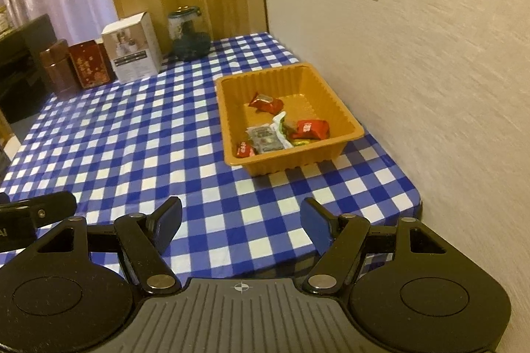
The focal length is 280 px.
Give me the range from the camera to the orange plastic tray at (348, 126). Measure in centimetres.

Approx. 42.6cm

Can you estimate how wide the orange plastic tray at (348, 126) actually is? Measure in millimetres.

Approx. 216mm

